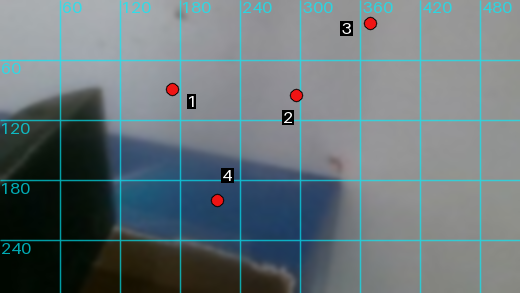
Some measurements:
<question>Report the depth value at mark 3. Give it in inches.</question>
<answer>14.3 inches.</answer>
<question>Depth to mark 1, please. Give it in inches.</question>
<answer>15.7 inches.</answer>
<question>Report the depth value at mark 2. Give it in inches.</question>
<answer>15.0 inches.</answer>
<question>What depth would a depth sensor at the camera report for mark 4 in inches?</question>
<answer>11.8 inches.</answer>
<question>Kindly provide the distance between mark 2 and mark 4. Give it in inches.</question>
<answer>4.3 inches.</answer>
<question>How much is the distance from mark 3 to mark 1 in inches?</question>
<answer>5.2 inches.</answer>
